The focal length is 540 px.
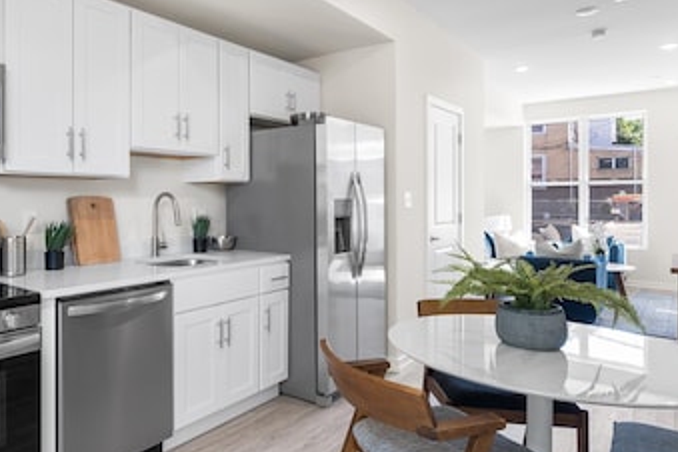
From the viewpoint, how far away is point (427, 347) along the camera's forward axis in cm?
200

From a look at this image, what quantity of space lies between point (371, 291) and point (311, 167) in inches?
40.0

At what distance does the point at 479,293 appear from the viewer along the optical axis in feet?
6.67

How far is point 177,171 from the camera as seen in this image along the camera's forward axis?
135 inches

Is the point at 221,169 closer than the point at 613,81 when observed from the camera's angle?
Yes

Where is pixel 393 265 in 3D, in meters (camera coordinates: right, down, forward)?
(0.36, 0.28, 4.26)

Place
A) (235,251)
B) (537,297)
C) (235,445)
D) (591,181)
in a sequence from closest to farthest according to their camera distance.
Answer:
(537,297)
(235,445)
(235,251)
(591,181)

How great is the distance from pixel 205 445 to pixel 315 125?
1958mm

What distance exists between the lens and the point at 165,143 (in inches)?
116

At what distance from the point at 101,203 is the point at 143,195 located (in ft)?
1.16

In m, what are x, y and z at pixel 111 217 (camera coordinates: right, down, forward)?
(-1.32, -0.05, 2.93)

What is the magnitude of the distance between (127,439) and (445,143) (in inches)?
145

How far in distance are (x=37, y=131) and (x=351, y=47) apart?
2.62 m

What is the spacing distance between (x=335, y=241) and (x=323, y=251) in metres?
0.14

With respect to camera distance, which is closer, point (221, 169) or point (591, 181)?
point (221, 169)

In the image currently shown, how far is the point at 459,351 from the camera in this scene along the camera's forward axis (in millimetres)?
1981

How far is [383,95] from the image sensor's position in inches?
164

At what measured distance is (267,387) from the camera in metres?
3.39

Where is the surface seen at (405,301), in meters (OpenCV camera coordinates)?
(0.45, 0.56, 4.31)

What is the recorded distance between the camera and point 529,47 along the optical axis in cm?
593

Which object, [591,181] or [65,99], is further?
[591,181]

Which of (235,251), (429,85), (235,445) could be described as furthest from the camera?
(429,85)

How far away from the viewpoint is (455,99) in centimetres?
533
